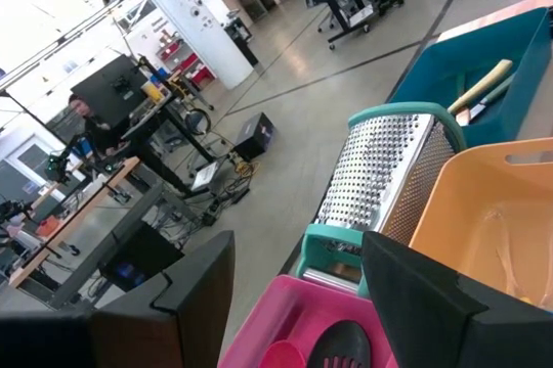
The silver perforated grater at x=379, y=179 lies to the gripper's right.
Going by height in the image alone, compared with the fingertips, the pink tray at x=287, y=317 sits lower.
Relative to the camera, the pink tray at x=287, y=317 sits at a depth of 42 cm.
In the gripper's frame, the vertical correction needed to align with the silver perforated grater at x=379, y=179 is 7 cm down.
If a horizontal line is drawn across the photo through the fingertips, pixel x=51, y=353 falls below it.
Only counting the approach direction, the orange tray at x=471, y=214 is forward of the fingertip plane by 24 cm.
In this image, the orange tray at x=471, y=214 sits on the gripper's right.
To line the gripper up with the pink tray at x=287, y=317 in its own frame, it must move 24 cm down.
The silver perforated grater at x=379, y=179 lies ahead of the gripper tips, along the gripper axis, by 27 cm.
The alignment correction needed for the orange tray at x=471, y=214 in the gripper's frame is 21 cm right and 10 cm down.
